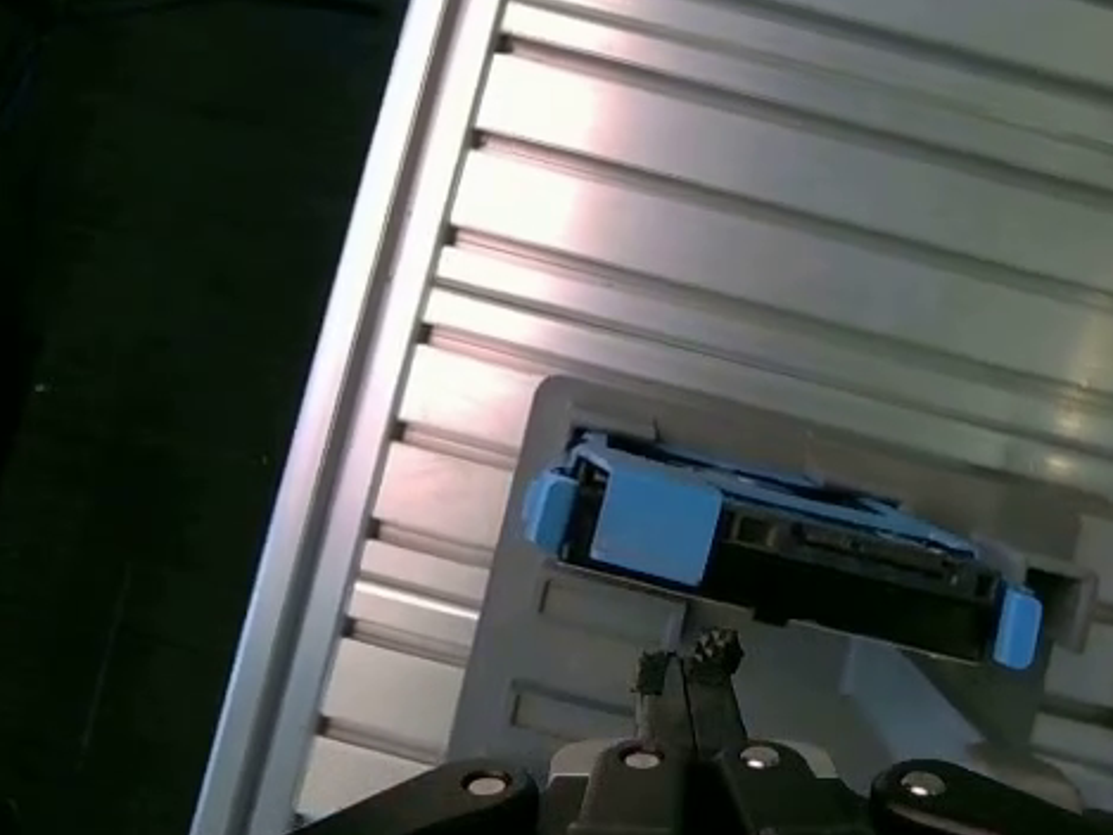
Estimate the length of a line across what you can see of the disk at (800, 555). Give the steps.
Physical size ≈ 11.5 cm
Edge pixels: (535, 488), (1045, 618)
Size in pixels = sqrt((1045 - 535)^2 + (618 - 488)^2) = 526 px
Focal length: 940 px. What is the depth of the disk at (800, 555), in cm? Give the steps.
Distance = focal length * physical size / size in pixels = 940 * 11.5 / 526 = 20.6 cm
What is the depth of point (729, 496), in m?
0.225
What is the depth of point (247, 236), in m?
1.183
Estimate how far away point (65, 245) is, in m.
1.184
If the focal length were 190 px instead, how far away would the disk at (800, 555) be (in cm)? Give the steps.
Distance = focal length * physical size / size in pixels = 190 * 11.5 / 526 = 4.2 cm
